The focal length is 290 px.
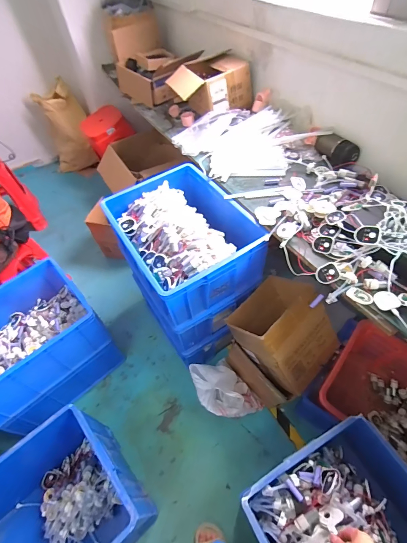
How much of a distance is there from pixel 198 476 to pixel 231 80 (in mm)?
1709

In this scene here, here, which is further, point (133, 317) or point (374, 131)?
point (133, 317)

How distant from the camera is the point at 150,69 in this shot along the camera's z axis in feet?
5.438

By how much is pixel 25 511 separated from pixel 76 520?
27.7 centimetres

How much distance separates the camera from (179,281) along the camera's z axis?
93.9 centimetres

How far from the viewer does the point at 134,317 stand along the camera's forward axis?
1.648 meters

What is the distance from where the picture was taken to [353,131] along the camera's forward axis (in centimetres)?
107.5

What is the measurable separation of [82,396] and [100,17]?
2.208 m

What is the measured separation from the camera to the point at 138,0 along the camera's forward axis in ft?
5.492

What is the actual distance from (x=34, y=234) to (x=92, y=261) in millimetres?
580

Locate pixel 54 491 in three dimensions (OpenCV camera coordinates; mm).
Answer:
(-590, 869, 1164)

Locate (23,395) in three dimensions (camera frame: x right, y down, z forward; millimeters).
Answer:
(-687, 470, 1120)

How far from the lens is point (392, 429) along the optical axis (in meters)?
1.111

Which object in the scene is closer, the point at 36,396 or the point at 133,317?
the point at 36,396

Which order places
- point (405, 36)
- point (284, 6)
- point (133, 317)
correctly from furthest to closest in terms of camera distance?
point (133, 317) → point (284, 6) → point (405, 36)

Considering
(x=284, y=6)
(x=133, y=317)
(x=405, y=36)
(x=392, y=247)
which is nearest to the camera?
(x=392, y=247)

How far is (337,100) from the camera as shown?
110.0cm

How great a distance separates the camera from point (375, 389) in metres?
1.233

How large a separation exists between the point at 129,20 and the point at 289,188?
1.459 metres

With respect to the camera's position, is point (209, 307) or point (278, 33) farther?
point (278, 33)

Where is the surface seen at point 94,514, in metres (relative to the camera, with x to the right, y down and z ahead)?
(-0.402, 0.900, 1.088)

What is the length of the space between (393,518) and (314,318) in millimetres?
607

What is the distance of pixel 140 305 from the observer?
1.672 m
